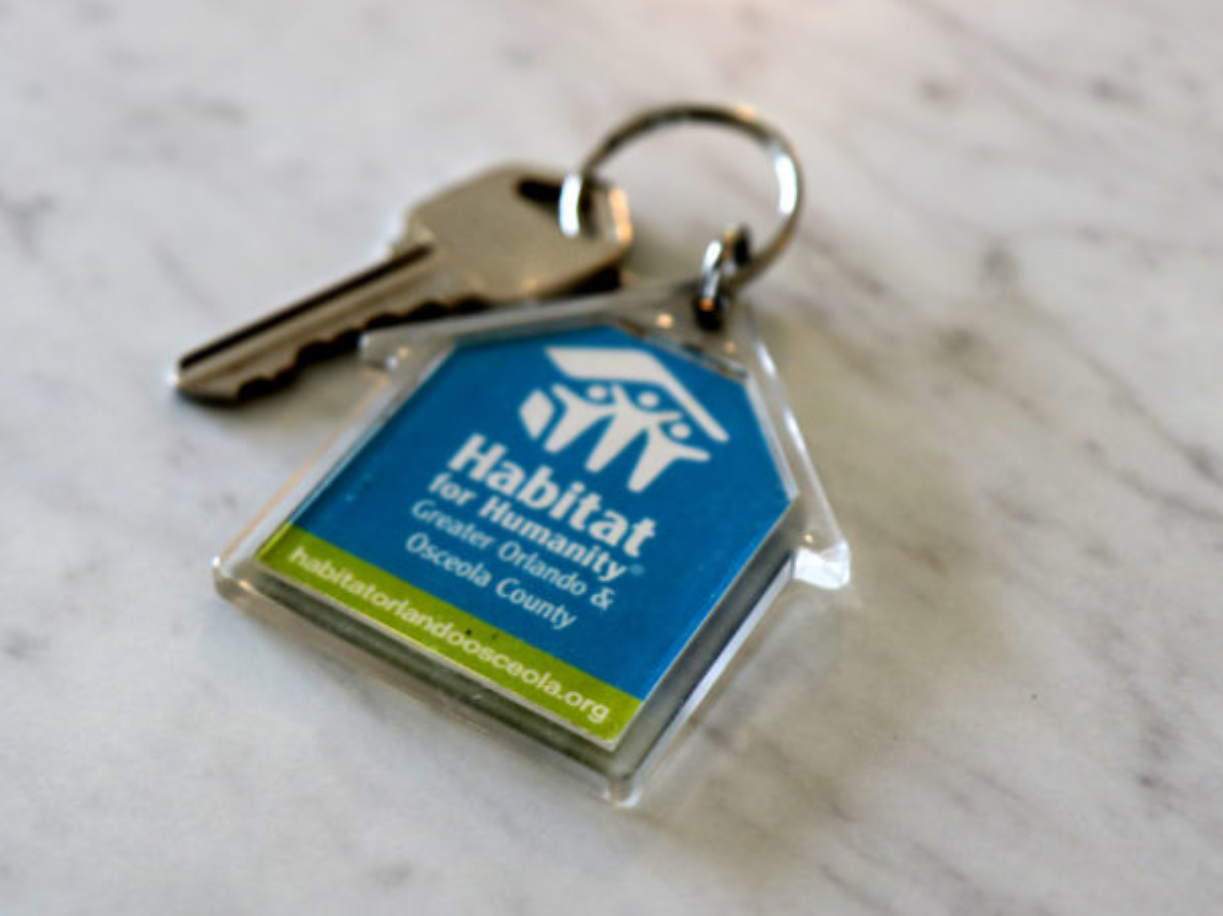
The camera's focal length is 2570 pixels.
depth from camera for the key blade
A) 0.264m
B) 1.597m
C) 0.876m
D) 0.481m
A)

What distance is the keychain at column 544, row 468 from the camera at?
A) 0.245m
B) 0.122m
A)

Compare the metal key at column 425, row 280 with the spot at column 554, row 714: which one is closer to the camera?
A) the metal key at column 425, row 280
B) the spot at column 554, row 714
B)

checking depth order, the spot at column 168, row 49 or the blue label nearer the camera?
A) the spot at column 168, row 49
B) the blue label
B)

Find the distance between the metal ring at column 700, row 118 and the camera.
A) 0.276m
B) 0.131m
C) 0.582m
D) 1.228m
A)

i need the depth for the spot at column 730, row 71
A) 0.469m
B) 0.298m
B)

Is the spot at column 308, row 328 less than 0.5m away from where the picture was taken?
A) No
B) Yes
B)

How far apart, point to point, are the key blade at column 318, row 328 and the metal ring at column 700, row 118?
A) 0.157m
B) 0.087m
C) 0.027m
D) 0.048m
D)

